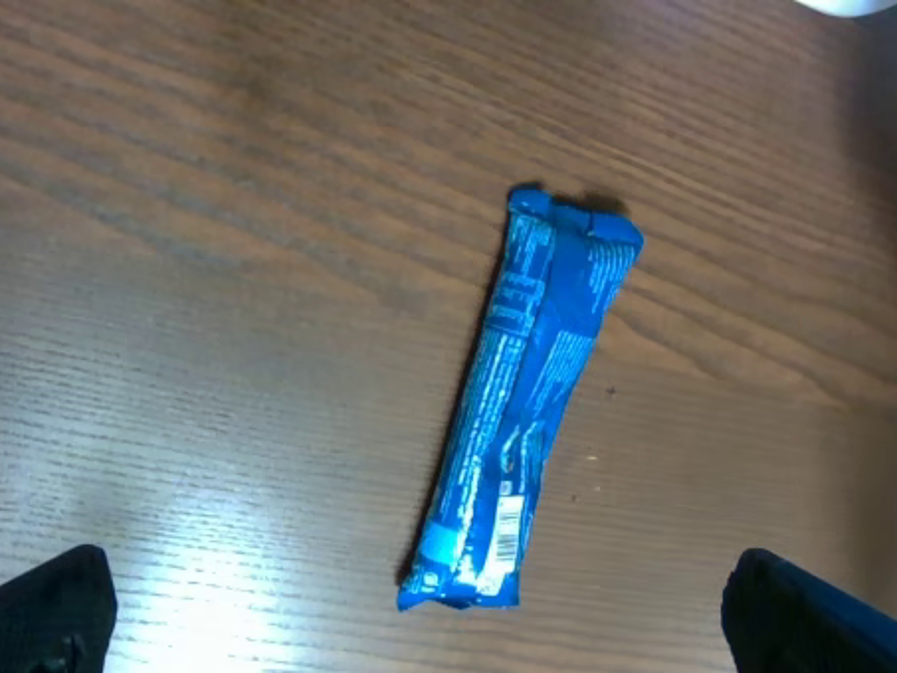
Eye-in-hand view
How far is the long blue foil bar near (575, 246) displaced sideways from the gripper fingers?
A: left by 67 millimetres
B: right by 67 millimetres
B

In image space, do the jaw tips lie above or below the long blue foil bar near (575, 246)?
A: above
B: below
B

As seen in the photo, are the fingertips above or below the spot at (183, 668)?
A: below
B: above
B

